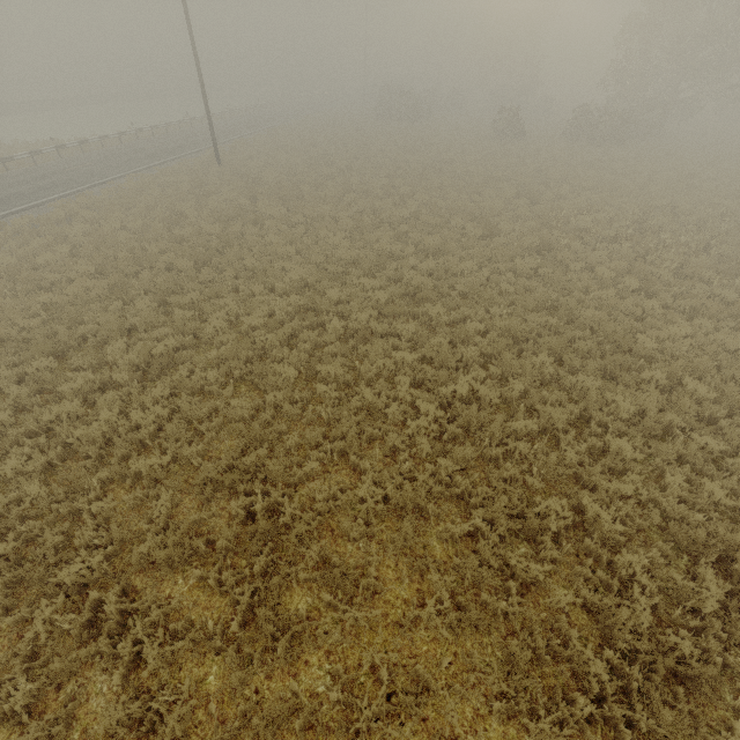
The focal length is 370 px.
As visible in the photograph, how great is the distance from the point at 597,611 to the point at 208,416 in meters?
7.73

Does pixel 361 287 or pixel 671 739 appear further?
pixel 361 287

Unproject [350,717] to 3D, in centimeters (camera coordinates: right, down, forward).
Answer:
(-23, 419, 446)

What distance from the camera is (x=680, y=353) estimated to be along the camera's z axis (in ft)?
31.2

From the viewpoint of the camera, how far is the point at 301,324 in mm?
10539

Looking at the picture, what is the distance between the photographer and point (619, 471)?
7.06 meters

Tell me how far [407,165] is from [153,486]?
25164 mm

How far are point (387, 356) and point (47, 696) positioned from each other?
8.07 m

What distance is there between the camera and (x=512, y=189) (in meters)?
20.1

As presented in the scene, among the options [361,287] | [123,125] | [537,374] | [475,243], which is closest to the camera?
[537,374]

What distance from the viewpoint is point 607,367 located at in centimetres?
909

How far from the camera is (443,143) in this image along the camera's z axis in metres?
31.1

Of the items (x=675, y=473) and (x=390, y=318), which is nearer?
(x=675, y=473)

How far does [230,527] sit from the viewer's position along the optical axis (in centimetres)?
595

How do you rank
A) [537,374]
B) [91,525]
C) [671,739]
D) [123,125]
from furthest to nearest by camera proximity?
[123,125], [537,374], [91,525], [671,739]

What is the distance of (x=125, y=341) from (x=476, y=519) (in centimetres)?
963

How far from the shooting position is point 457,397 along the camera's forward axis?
8.15 meters

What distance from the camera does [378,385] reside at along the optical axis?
8562 millimetres

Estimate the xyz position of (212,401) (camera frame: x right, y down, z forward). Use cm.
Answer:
(-344, 69, 805)

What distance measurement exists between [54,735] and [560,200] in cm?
2454

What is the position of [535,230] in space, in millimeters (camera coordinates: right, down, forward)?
(7108, -5969, 15852)
